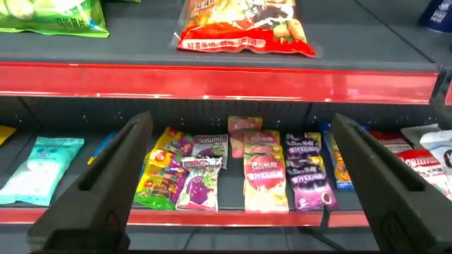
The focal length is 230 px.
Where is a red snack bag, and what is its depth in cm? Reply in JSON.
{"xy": [243, 32], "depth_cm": 29.1}
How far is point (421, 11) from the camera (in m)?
0.444
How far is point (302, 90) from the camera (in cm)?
29.3
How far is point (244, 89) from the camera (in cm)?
28.9
